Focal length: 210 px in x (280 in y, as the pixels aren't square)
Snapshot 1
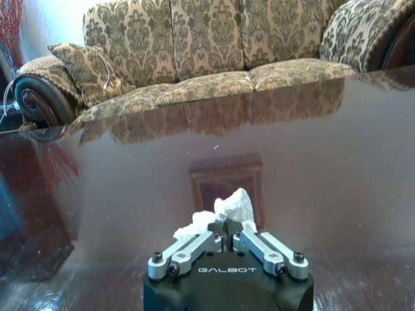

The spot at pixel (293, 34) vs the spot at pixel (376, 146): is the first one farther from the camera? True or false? True.
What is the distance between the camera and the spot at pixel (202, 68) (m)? 1.55 metres.
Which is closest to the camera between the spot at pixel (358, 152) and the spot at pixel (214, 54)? The spot at pixel (358, 152).
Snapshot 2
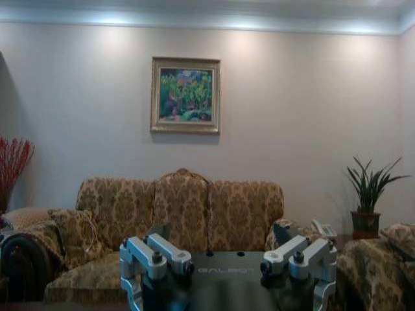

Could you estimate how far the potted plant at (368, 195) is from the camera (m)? 2.13 metres.
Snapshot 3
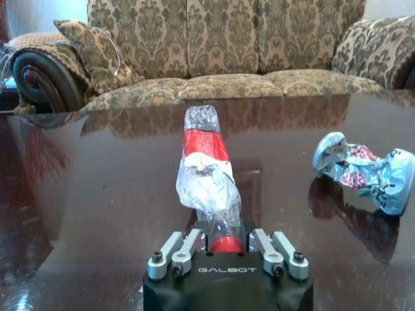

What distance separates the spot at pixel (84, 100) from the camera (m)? 1.13 metres.
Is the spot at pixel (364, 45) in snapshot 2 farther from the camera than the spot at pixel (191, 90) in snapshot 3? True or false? True.
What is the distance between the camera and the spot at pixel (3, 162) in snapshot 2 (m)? 2.09 metres.
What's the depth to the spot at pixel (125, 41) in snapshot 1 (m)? 1.60 metres.
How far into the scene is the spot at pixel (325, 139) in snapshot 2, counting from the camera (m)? 2.38 metres.
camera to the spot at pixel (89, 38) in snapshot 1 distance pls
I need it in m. 1.63 metres.
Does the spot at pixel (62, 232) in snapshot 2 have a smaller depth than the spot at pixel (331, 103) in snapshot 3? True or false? False.
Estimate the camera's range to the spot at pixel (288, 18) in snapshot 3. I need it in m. 1.44 metres.
